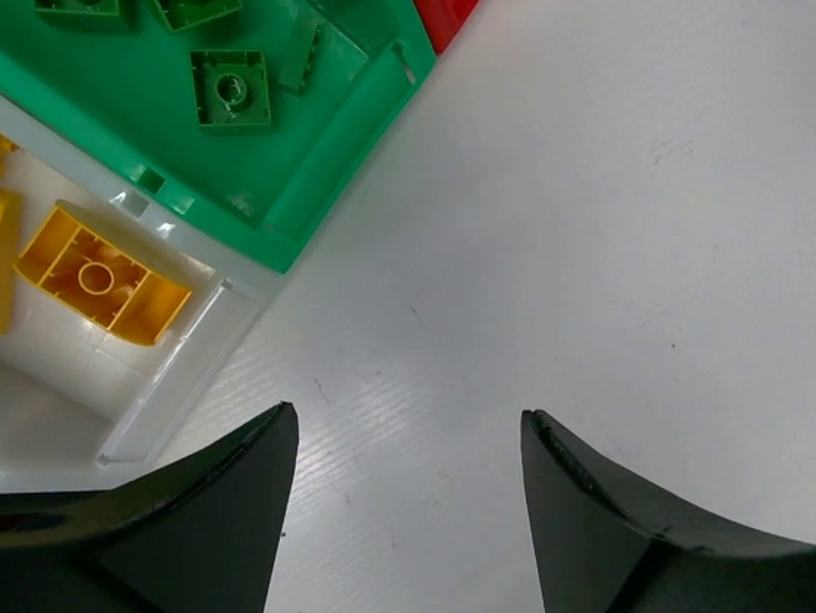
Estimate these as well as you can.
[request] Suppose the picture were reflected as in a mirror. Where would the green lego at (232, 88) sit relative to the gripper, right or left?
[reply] Right.
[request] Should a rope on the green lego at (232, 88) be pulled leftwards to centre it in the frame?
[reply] No.
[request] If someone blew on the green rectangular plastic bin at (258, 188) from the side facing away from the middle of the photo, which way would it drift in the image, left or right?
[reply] Right.
